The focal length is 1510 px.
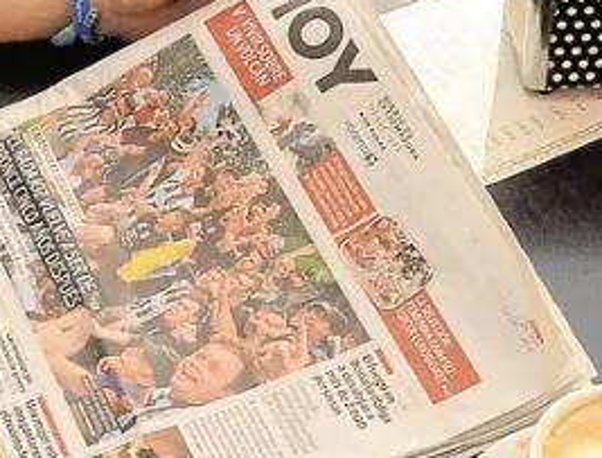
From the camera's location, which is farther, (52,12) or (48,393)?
(52,12)

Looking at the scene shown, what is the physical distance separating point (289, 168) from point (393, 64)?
9 cm

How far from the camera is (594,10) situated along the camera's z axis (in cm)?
91

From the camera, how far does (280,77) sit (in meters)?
0.89

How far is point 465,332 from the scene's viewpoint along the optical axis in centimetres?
80

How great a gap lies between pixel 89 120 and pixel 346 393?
24 cm

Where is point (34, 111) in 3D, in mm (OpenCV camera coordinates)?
(-162, -71, 908)

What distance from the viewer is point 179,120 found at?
89 centimetres

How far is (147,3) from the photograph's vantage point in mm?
965

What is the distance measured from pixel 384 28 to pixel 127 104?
16 cm

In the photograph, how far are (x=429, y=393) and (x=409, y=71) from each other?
0.65 feet

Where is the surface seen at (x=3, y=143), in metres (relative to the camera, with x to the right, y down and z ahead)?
(-0.18, -0.05, 0.89)

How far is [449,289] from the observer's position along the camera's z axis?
0.81 m

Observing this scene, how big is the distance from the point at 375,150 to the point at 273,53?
0.31 feet

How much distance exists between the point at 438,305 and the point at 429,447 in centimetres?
8

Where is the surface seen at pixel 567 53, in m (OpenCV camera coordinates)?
(0.16, -0.11, 0.92)

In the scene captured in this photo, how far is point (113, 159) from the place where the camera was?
88 cm

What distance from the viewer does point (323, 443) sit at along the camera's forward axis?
0.76 m

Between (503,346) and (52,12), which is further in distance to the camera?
(52,12)

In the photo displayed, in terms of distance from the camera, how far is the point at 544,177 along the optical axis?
89 centimetres
